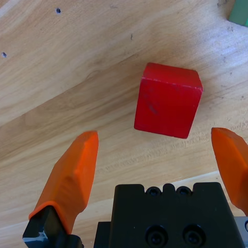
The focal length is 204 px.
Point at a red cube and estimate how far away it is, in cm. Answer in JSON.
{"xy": [168, 100], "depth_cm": 13.3}
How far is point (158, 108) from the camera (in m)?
0.136
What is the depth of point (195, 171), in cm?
21.4
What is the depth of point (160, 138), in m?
0.198
